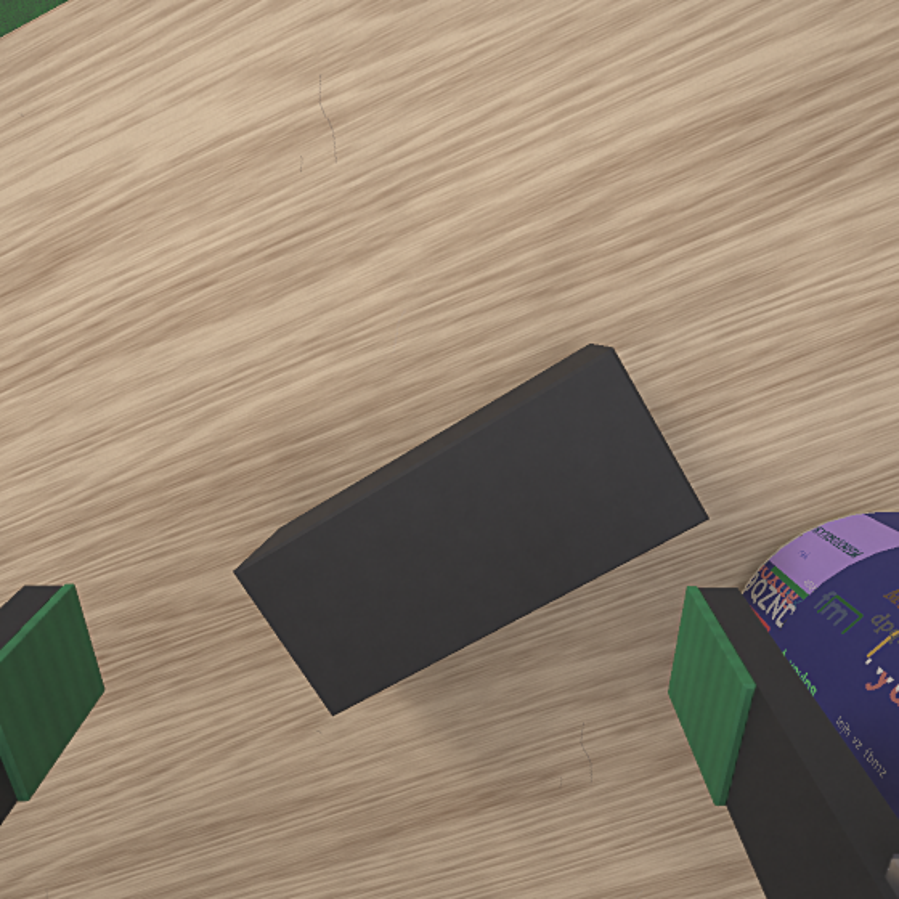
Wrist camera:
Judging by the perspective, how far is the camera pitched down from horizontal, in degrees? 78
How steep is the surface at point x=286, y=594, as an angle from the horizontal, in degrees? 0
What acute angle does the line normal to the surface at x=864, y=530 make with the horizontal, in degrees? 0
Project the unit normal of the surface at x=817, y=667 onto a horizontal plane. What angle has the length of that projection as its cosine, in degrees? 0
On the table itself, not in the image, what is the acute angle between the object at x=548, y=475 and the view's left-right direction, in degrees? 31
